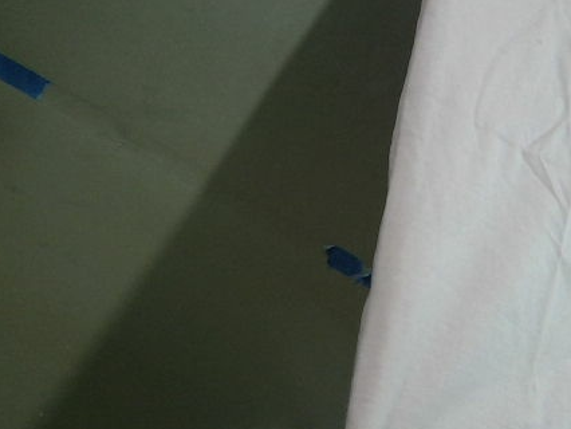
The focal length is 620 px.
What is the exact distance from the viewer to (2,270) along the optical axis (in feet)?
0.923

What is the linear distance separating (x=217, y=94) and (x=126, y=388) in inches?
5.57

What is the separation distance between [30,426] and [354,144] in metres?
0.197

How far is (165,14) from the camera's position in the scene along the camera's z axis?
10.94 inches

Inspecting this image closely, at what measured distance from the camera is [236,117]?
0.284 meters

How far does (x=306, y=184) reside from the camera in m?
0.289

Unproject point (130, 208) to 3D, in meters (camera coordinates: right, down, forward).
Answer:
(-0.070, -0.003, 0.284)

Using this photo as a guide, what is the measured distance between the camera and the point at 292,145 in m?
0.288

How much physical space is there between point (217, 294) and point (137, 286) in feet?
0.121

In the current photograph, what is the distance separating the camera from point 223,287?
0.291m

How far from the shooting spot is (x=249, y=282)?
292 mm

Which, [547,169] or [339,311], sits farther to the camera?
[339,311]

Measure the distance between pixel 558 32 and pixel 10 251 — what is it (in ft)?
0.872

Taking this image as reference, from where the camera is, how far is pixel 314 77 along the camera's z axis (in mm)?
286

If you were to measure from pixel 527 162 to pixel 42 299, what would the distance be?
0.225 meters

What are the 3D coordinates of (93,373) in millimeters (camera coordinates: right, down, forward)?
(-88, 73, 289)

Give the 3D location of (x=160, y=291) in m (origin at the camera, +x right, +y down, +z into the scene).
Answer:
(-0.058, 0.035, 0.289)

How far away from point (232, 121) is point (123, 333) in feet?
0.358

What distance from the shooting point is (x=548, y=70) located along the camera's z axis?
277 millimetres
